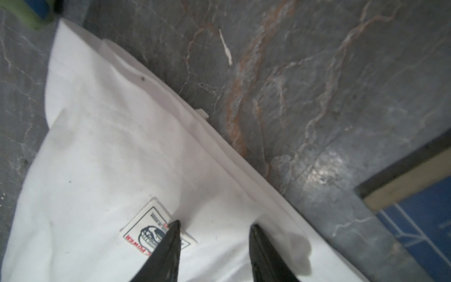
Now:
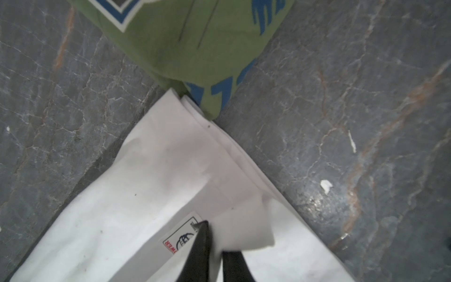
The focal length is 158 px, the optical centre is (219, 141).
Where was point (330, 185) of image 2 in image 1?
[206, 115]
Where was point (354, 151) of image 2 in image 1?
[230, 62]
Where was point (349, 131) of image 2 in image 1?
[220, 31]
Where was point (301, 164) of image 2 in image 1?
[169, 88]
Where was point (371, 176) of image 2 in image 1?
[255, 99]
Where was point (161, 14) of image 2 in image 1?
out of view
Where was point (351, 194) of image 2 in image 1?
[232, 126]
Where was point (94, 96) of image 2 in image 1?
out of view
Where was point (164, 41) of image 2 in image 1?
out of view
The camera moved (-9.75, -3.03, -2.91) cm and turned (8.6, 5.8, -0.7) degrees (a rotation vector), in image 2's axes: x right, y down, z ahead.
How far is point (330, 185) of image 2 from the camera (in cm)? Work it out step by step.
Match in image 1: (206, 115)
Lens distortion: small
Corrected for the turn = (206, 115) rotated by (-8.6, -5.8, 0.7) degrees = (190, 139)
Parallax in x = 190 − 330 = -140 px
Pixels from centre = 190 − 219 = -29 px
Depth = (focal length × move right − pixels from centre × move ahead) ÷ parallax = (158 × (-9.75) − (-29) × (-2.91)) ÷ (-140) = (-1540.5 − 84.39) ÷ (-140) = -1624.89 ÷ (-140) = 11.6 cm
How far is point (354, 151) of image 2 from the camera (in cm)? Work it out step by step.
Match in image 1: (230, 62)
Lens distortion: small, but non-square pixels can throw off triangulation
Depth ≈ 11.1 cm
